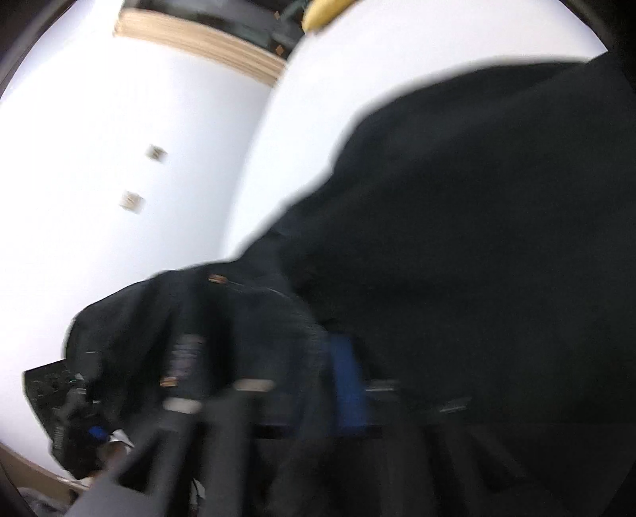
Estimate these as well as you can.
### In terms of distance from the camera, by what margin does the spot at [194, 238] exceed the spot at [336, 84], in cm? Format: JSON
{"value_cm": 94}

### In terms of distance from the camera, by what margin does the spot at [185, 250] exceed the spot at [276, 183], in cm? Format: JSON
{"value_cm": 85}

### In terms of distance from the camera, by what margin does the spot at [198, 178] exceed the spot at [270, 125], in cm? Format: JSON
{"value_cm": 76}

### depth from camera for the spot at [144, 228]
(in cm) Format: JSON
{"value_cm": 103}

